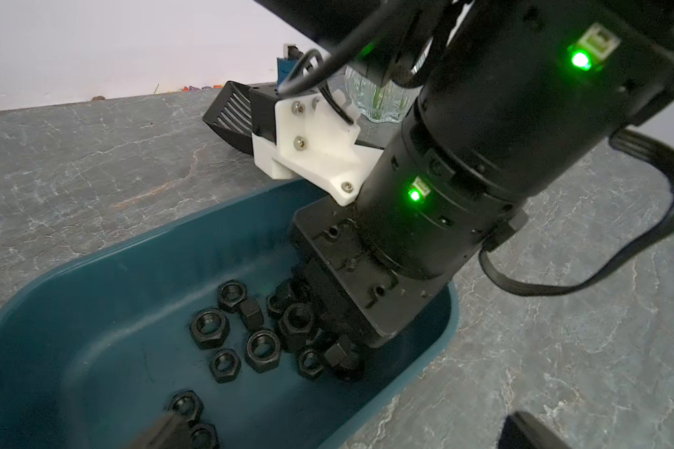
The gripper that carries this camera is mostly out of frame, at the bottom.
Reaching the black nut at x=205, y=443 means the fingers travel 7.9cm to the left, 10.1cm down and 6.3cm forward.
